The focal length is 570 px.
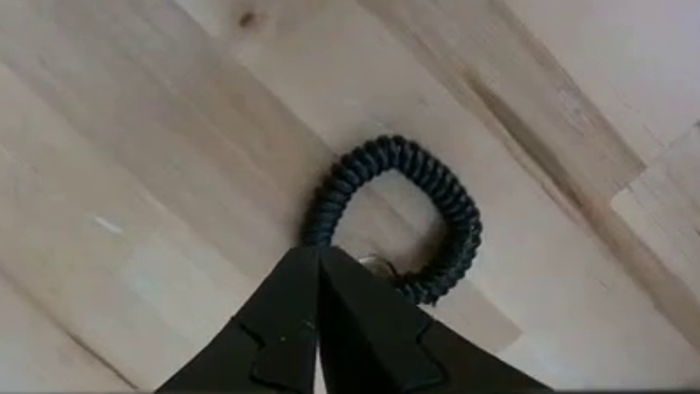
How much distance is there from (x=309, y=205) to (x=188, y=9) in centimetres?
6.2

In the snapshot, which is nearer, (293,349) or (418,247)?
(293,349)

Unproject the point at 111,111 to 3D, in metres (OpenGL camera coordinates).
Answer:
(-0.065, 0.023, -0.147)

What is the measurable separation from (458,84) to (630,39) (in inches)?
1.85

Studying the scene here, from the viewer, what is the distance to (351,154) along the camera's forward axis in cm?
15.6

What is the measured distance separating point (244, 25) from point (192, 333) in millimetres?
91

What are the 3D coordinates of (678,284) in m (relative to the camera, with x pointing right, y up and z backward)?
(0.096, -0.026, -0.183)

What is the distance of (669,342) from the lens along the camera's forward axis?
18.8cm

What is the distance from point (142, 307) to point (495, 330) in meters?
0.106

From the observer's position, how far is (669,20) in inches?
6.33

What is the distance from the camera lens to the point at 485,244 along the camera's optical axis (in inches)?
6.74

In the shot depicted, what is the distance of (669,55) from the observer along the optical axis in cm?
16.3

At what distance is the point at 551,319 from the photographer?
18.1cm

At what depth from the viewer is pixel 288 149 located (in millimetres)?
156

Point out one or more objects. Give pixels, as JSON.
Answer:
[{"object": "black coiled ring", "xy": [399, 218]}]

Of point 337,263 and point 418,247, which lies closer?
point 337,263

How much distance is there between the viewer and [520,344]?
0.182 m
